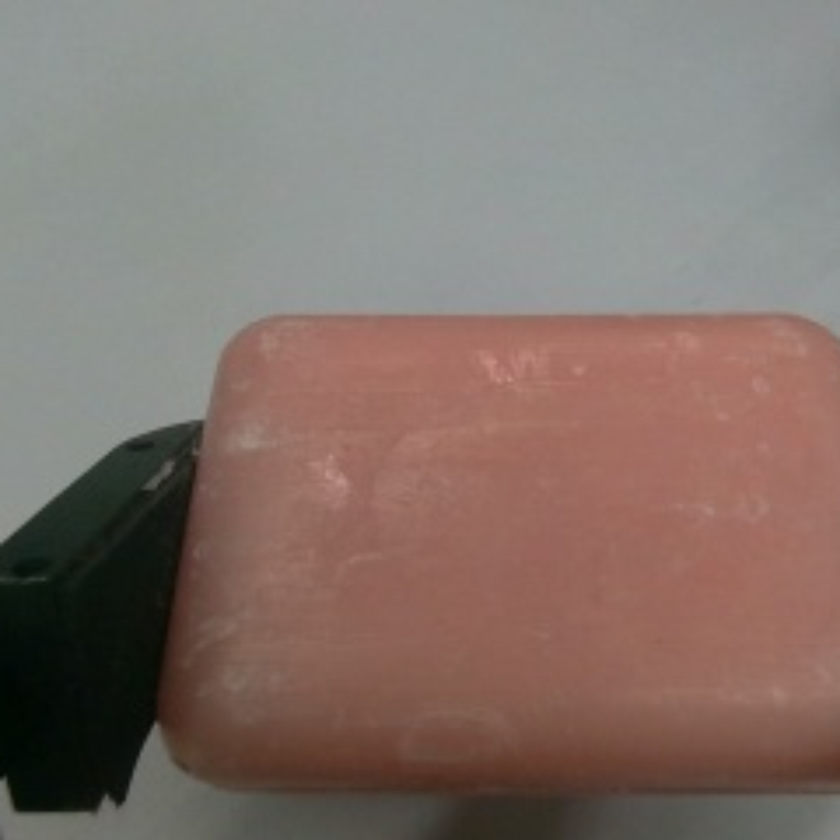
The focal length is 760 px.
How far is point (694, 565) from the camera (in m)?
0.07
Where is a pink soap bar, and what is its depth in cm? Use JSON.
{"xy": [547, 582], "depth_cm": 7.2}
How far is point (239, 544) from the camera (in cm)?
7.5
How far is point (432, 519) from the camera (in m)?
0.08
